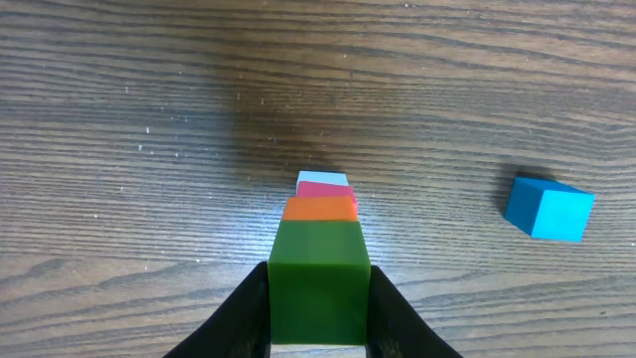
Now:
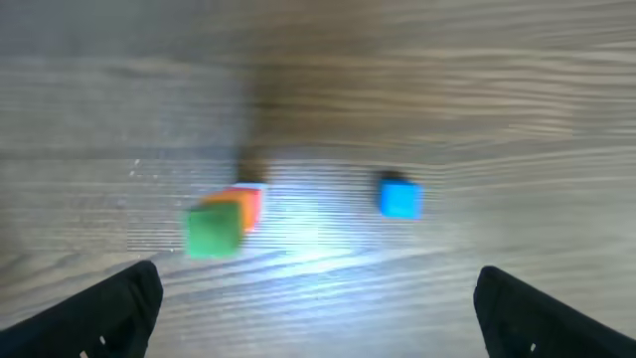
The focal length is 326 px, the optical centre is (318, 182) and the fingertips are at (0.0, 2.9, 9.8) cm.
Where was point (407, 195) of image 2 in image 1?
[575, 205]
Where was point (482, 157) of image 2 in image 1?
out of view
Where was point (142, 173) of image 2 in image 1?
[154, 149]
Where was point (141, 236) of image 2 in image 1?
[153, 239]
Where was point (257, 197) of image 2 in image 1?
[349, 193]
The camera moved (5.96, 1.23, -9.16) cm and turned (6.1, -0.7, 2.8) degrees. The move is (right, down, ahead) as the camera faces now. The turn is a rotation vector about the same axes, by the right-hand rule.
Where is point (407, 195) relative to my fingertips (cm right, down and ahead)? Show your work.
Match in image 1: (575, 205)
Lens distortion: small
With the camera's turn undone = (575, 205) rotated by (-6.1, 0.7, -2.8) degrees = (586, 228)
Parallax in x = 586 − 407 = 179 px
Pixels from centre = 586 − 318 = 268 px
Depth = (focal length × move right − pixels from centre × move ahead) / parallax = (326 × 5.96 − 268 × (-9.16)) / 179 = (1942.96 − (-2454.88)) / 179 = 4397.84 / 179 = 24.6 cm
Right of the camera = (x − centre x) × depth / focal length = (407 − 318) × 24.6 / 326 = 6.7 cm
Down from the camera = (y − centre y) × depth / focal length = (195 − 182) × 24.6 / 326 = 1.0 cm
Offset = (right, down, depth) − fingertips = (6.7, 1.0, 24.6) − (0.0, 2.9, 9.8) = (6.7, -1.9, 14.8) cm
Would the fingertips close on that exact spot? no
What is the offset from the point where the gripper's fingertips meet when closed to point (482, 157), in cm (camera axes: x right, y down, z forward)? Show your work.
Match in image 1: out of view, so can't triangulate
Depth ≈ 26.2 cm
Right of the camera = (x − centre x) × depth / focal length = (482 − 318) × 26.2 / 326 = 13.2 cm
Down from the camera = (y − centre y) × depth / focal length = (157 − 182) × 26.2 / 326 = -2.0 cm
Offset = (right, down, depth) − fingertips = (13.2, -2.0, 26.2) − (0.0, 2.9, 9.8) = (13.2, -4.9, 16.4) cm
Would the fingertips close on that exact spot? no
